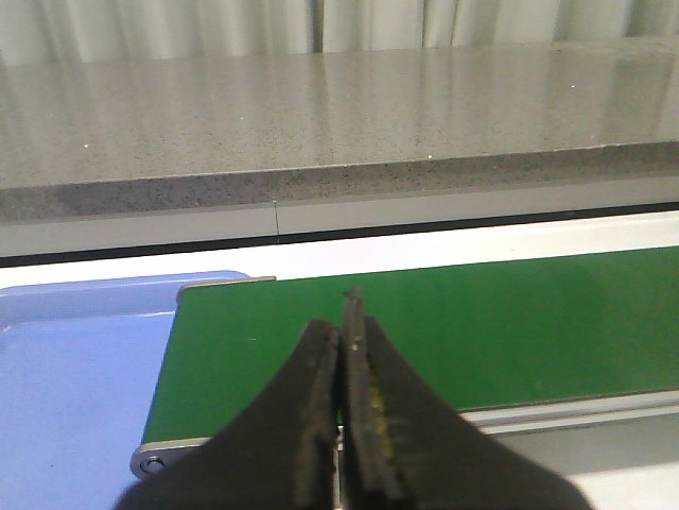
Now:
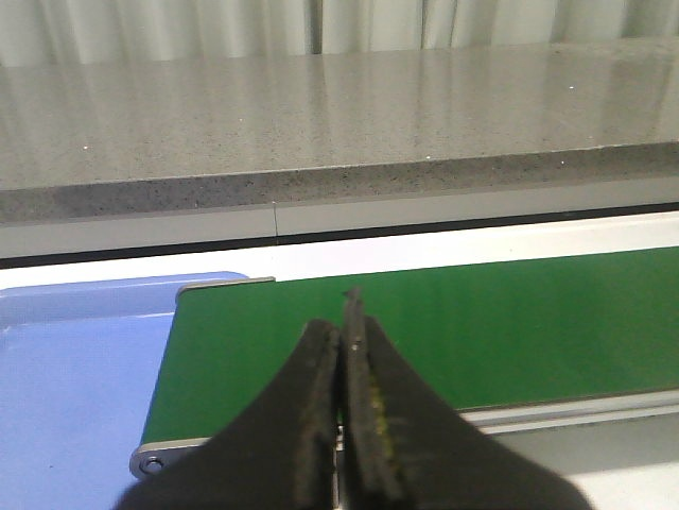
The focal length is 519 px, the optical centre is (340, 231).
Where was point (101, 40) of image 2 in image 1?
[102, 39]
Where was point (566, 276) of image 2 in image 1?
[567, 276]
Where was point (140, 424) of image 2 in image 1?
[141, 424]
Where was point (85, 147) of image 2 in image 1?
[85, 145]
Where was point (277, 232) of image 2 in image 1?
[278, 231]
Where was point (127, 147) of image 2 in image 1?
[128, 145]
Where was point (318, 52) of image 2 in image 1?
[319, 51]
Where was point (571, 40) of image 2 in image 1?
[573, 39]
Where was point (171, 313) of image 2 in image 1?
[172, 312]
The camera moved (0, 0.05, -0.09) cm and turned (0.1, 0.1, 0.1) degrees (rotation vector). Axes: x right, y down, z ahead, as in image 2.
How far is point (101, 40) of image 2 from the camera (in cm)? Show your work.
Match in image 1: (102, 39)
Lens distortion: small
With the camera's turn undone = (102, 39) rotated by (-0.1, -0.1, -0.1) degrees = (101, 40)
Shift in x = 101 - 101 = 0 px, too small to triangulate
Depth ≈ 103.5 cm
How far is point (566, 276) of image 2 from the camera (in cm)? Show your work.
Match in image 1: (567, 276)
Lens distortion: small
With the camera's turn undone = (567, 276) rotated by (-0.1, -0.1, -0.1) degrees = (566, 276)
Shift in x = 566 - 566 = 0 px, too small to triangulate
Depth ≈ 42.1 cm
